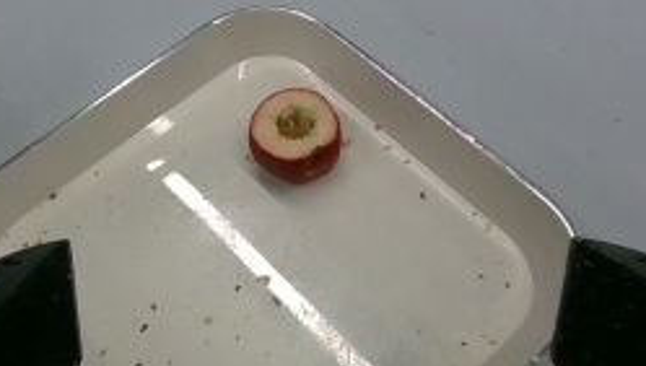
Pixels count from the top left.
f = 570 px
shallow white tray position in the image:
(481, 188)
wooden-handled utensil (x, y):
not in frame
